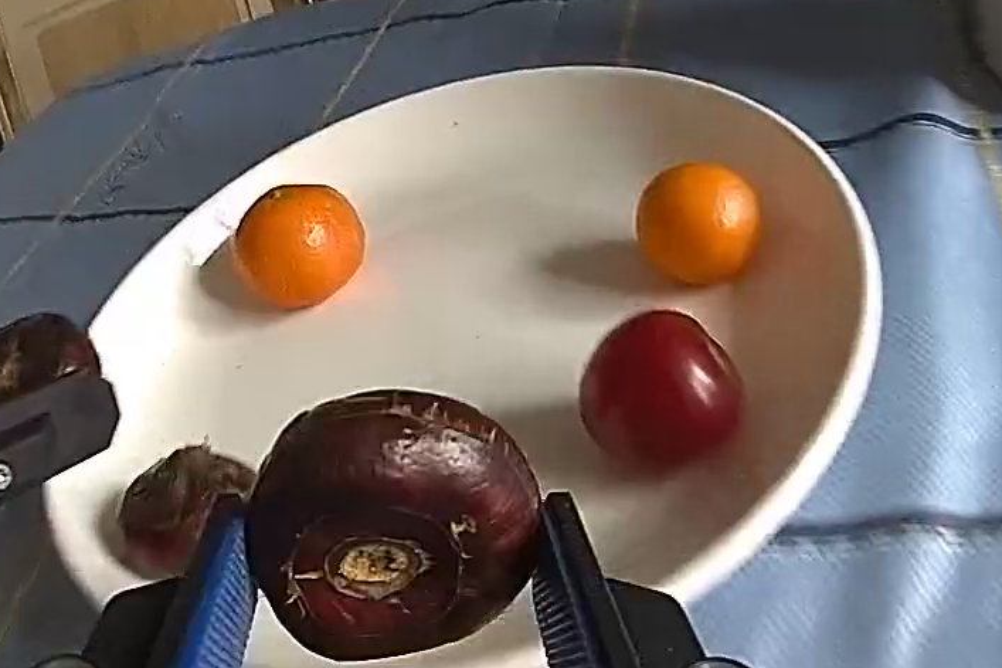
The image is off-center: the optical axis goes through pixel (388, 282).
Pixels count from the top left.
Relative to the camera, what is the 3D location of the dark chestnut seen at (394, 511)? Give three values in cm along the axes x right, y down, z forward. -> (-0.1, 2.8, 11.3)
